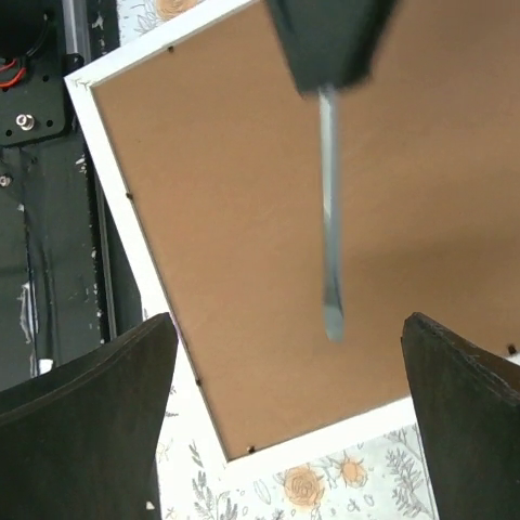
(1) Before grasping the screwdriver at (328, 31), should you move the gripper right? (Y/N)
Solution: Y
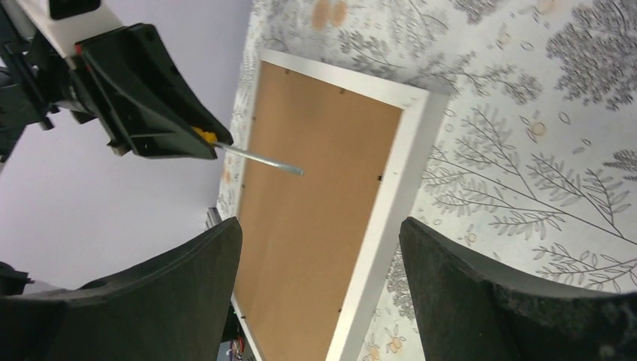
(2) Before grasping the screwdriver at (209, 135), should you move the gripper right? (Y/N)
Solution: N
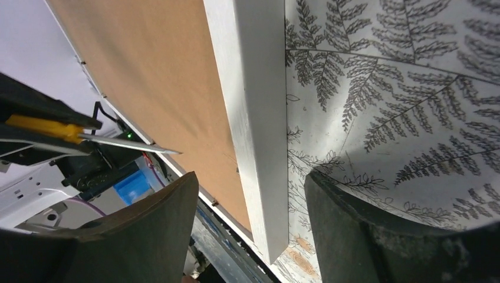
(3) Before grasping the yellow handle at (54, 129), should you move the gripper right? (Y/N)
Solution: N
